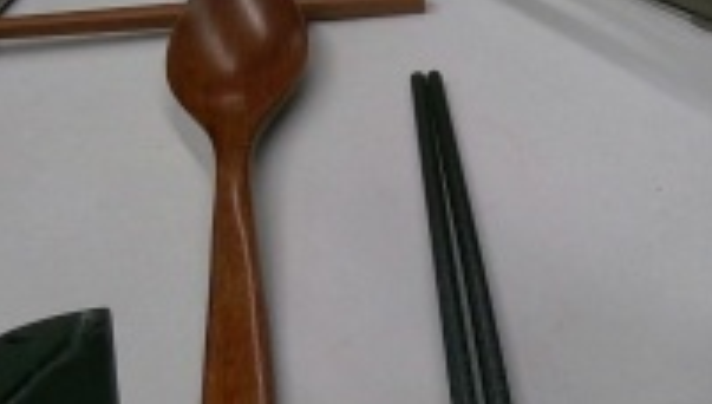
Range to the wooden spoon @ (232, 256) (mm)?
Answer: about 177 mm
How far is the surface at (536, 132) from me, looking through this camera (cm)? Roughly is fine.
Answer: about 20 cm
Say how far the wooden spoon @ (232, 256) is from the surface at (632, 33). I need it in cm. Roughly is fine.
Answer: about 14 cm
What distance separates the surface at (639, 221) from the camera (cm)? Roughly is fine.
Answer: about 18 cm
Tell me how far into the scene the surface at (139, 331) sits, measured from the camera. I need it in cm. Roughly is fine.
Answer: about 18 cm
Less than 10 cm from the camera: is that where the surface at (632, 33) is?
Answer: no
